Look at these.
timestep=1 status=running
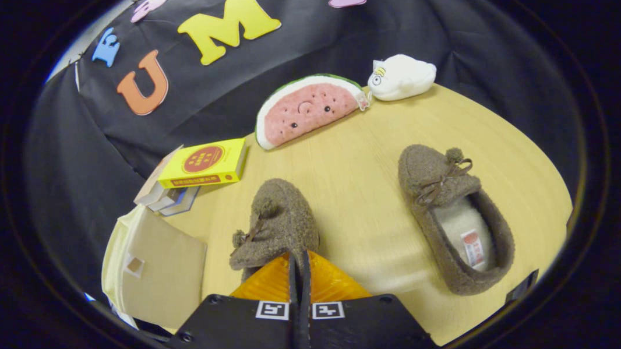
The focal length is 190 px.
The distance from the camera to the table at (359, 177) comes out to 31.7 centimeters.
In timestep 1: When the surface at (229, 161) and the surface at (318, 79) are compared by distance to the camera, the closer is the surface at (318, 79).
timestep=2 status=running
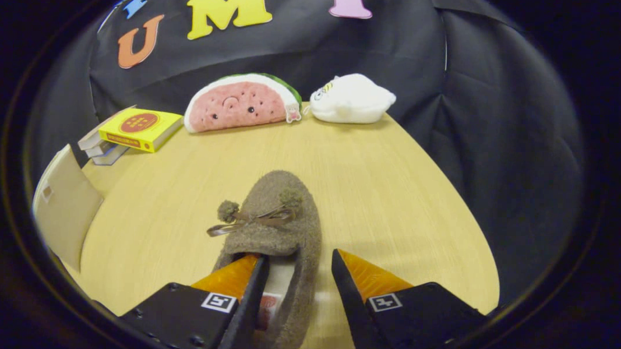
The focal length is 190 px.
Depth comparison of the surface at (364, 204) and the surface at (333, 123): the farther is the surface at (333, 123).
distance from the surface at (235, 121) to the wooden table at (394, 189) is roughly 38.1 centimeters
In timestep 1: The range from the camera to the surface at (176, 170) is 44.4 centimeters.
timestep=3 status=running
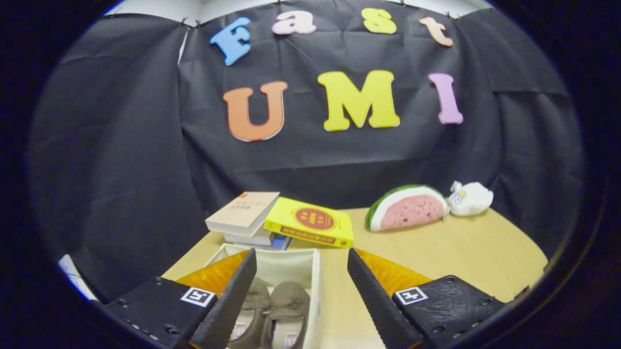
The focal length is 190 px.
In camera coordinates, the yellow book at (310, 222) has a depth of 54.2 centimeters.
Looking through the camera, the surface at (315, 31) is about 67.2 centimeters away.
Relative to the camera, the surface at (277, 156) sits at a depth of 86.4 centimeters.
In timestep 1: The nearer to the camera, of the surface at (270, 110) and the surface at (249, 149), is the surface at (270, 110).
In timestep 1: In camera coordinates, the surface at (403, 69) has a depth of 35.2 centimeters.
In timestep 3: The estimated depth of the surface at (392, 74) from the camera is 71.4 centimeters.
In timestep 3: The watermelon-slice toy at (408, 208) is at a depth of 54.4 centimeters.
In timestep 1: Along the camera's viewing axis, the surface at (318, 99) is 41.4 centimeters out.
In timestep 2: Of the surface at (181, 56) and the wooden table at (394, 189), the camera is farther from the surface at (181, 56).
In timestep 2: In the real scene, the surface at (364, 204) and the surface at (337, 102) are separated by 26.6 centimeters, point to point.
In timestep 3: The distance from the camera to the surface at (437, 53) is 62.3 centimeters.
